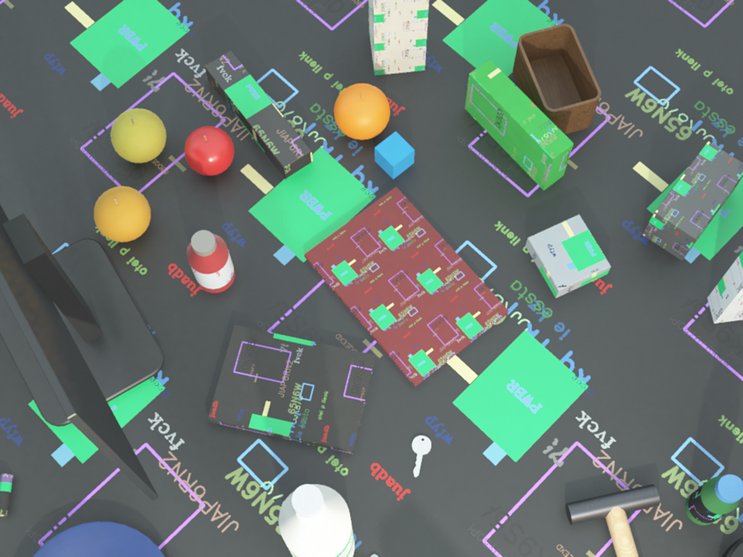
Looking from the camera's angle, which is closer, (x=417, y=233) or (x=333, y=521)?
(x=333, y=521)

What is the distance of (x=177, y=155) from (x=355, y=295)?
0.327m

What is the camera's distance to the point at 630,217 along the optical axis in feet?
5.013

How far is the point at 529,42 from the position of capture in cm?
156.8

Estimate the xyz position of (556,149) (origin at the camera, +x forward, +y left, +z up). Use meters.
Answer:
(1.463, -0.239, 0.167)

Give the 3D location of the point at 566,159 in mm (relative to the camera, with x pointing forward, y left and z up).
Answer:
(1503, -260, 158)

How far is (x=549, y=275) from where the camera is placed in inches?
57.88

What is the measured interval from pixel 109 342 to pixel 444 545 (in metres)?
0.499

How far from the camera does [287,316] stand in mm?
1481

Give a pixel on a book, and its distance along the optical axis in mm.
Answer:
[292, 389], 1429 mm

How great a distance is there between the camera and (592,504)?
4.462 feet

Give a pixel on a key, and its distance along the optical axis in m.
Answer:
[420,451], 1.410 m

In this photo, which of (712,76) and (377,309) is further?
(712,76)

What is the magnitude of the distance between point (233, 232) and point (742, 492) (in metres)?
0.723

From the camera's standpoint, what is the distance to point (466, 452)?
1.412 meters

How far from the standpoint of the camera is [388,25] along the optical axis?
4.928 feet

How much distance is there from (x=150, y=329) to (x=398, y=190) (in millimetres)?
380

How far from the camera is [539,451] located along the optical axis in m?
1.411

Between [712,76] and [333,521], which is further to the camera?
[712,76]
